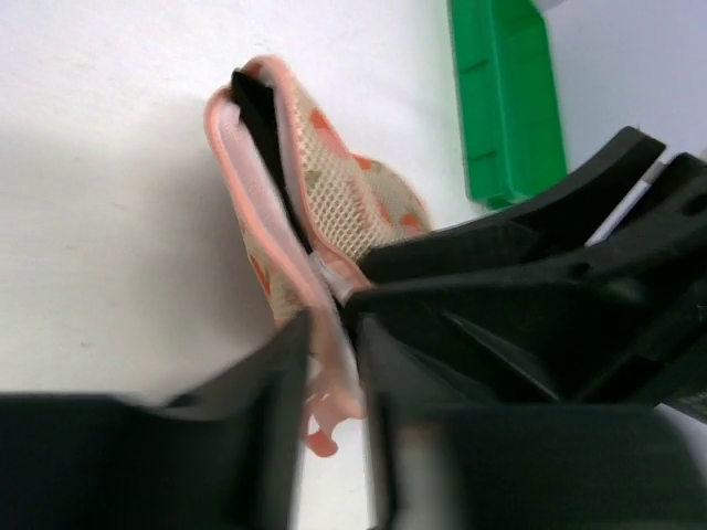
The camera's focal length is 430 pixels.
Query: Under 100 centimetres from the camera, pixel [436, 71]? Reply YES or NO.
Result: YES.
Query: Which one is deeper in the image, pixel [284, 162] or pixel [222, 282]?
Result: Pixel [222, 282].
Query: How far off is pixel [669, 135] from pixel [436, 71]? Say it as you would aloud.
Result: Forty centimetres.
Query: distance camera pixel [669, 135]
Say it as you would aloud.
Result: Sixty-five centimetres.
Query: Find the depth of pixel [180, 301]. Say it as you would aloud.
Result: Twenty-six centimetres.
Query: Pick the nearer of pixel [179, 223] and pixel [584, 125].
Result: Pixel [179, 223].
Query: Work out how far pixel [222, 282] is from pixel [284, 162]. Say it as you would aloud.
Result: Fourteen centimetres.
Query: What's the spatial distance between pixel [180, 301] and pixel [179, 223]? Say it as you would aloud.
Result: Five centimetres.
